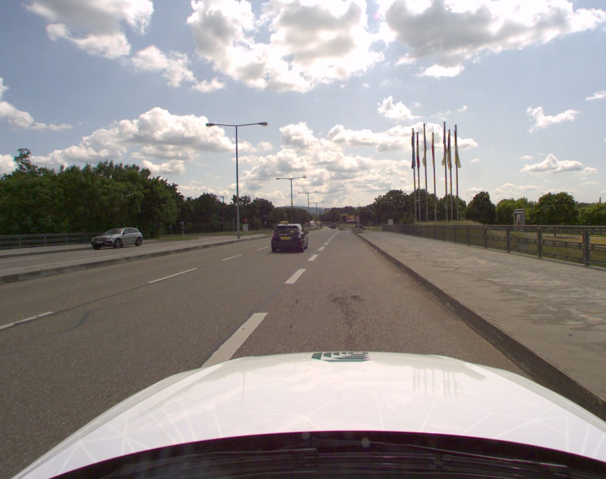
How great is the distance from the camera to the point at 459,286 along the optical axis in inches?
265

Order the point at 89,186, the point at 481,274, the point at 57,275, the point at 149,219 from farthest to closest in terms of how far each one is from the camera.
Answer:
1. the point at 149,219
2. the point at 89,186
3. the point at 57,275
4. the point at 481,274

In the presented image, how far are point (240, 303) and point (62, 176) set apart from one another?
37046mm

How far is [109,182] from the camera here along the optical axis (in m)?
40.7

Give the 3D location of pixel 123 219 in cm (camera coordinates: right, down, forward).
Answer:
(-2132, -250, 4390)

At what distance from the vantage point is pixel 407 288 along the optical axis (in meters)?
7.66

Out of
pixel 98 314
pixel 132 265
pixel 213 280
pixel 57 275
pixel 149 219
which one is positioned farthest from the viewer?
pixel 149 219

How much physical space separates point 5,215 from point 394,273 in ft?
129

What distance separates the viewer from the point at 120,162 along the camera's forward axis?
45537mm

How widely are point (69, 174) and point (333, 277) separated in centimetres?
3599

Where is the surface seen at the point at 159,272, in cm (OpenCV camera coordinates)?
(-437, 98, 1135)

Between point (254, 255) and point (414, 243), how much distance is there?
29.4ft

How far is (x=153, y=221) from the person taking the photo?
52510 mm

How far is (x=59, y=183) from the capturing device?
35.2m

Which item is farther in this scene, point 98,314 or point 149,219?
point 149,219

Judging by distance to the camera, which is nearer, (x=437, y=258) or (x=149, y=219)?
(x=437, y=258)

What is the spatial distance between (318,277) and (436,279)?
3.35m

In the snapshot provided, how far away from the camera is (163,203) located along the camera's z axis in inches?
1868

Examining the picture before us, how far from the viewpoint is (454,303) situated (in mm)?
5815

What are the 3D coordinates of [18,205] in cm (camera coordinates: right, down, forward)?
(-2732, -337, 3640)

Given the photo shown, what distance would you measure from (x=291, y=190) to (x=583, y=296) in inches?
2362

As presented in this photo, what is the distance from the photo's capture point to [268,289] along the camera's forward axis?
26.5 ft

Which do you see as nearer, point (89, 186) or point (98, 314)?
point (98, 314)
